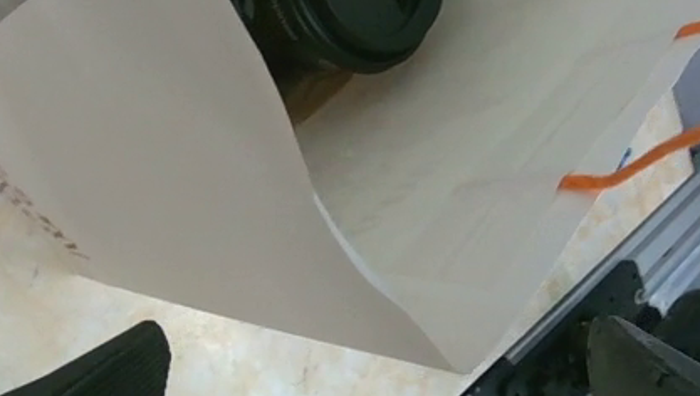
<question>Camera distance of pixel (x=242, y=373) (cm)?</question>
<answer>about 42.7 centimeters</answer>
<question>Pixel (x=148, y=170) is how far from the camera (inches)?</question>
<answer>about 7.7 inches</answer>
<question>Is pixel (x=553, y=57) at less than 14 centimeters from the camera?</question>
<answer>no</answer>
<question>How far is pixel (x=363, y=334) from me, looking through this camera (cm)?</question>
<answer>about 17.2 centimeters</answer>
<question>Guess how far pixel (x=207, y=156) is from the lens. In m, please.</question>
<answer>about 0.164 meters</answer>
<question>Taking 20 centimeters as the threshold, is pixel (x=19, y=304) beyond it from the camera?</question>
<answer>yes</answer>
